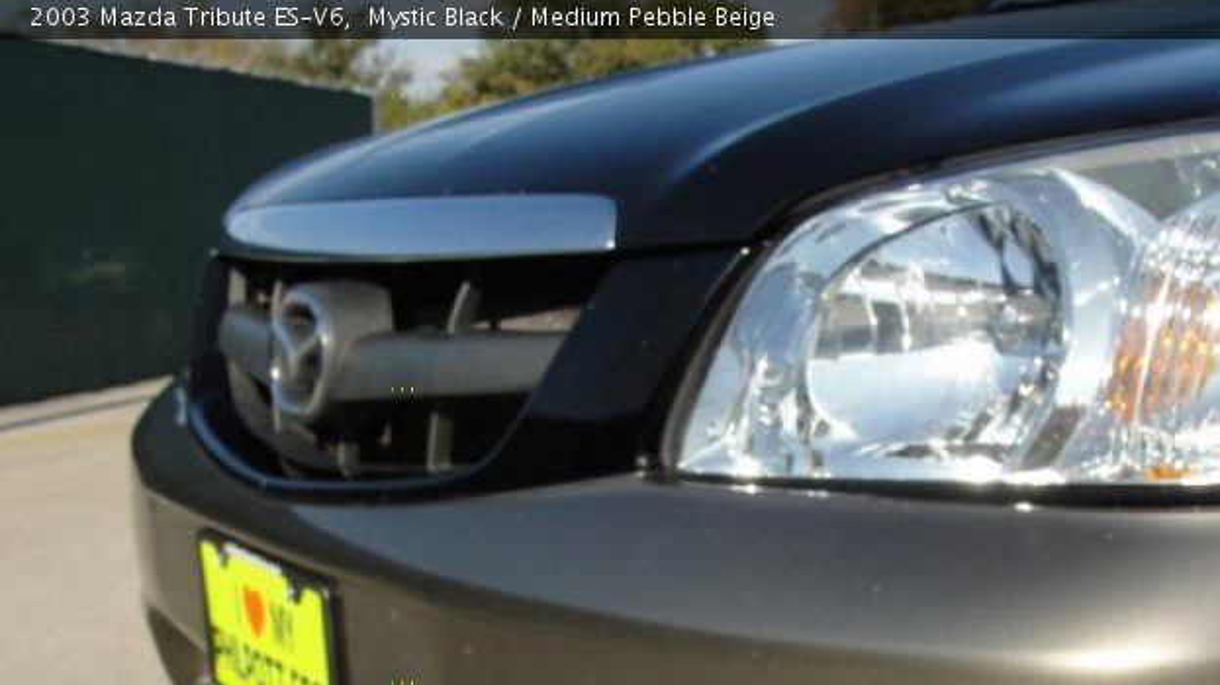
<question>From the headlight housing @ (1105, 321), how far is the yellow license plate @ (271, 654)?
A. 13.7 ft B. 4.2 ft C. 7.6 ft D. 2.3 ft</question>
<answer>D</answer>
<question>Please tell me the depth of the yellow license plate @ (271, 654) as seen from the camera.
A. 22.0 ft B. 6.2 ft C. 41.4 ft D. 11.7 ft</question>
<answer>B</answer>
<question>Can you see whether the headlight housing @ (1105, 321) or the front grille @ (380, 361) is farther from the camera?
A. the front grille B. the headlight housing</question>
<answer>A</answer>
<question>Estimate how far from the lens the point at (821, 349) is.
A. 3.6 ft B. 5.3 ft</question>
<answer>B</answer>
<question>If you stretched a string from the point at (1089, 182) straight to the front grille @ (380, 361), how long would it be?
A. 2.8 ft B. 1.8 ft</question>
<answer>B</answer>
